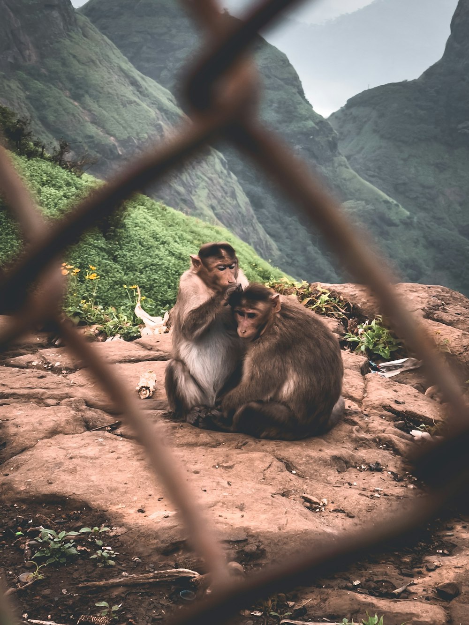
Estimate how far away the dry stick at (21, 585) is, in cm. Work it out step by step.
Endpoints: (5, 592), (38, 574)
Real span ≈ 15.6 cm
Apparent span = √((38 − 5)² + (592 − 574)²) = 38 px
Focal length ≈ 560 px
Distance from the camera = focal length × real span / apparent span = 560 × 15.6 / 38 = 229.9 cm
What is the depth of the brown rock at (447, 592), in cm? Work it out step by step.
Endpoints: (435, 591), (460, 591)
Real span ≈ 10.5 cm
Apparent span = 460 − 435 = 25 px
Distance from the camera = focal length × real span / apparent span = 560 × 10.5 / 25 = 235.2 cm
